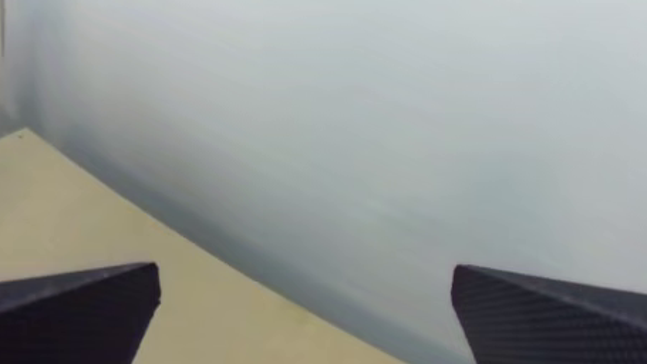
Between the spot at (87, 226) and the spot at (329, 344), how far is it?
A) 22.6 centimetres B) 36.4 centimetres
B) 36.4 centimetres
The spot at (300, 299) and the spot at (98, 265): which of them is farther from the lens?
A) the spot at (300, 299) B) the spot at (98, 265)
A) the spot at (300, 299)
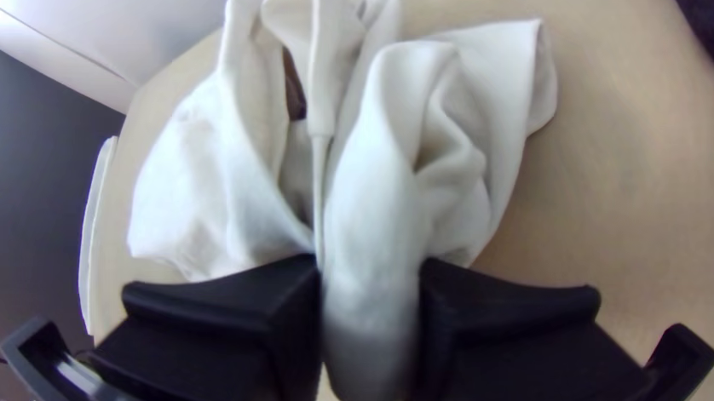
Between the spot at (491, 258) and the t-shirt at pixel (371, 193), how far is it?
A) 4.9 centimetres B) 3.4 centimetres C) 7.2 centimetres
C) 7.2 centimetres
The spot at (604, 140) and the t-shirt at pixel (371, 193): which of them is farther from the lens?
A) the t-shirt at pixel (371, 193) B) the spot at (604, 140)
B) the spot at (604, 140)
